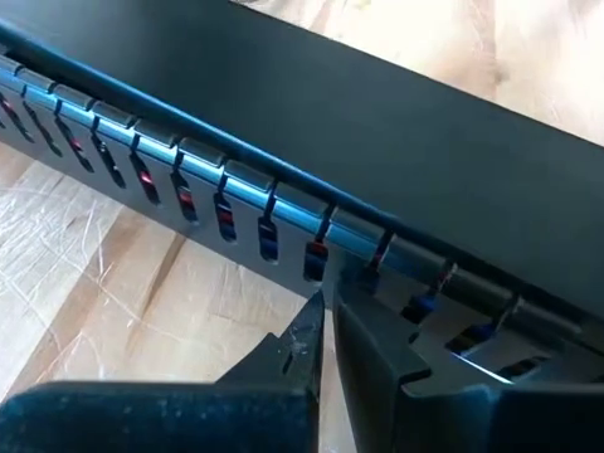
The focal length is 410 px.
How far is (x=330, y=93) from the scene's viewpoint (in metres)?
0.112

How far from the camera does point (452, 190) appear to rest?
0.098m

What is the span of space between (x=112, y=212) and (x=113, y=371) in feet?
0.189

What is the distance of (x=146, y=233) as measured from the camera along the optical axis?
0.141 meters

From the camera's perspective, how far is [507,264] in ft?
0.290

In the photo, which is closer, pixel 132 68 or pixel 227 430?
pixel 227 430

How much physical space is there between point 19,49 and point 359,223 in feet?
0.368

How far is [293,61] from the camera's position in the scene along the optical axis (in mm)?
118

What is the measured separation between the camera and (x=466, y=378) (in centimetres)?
6.0

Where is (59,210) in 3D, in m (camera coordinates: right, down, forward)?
(-0.087, -0.006, 0.144)

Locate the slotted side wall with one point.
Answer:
(329, 302)

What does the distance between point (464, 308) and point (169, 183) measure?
8.2 cm

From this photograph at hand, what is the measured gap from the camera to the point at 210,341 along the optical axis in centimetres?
12.2

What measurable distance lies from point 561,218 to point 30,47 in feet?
0.489

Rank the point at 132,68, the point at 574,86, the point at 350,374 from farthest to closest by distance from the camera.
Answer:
1. the point at 574,86
2. the point at 132,68
3. the point at 350,374

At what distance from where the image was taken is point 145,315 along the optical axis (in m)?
0.125

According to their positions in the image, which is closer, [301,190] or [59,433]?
[59,433]

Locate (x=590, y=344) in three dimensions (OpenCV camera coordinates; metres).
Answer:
(0.061, 0.025, 0.087)
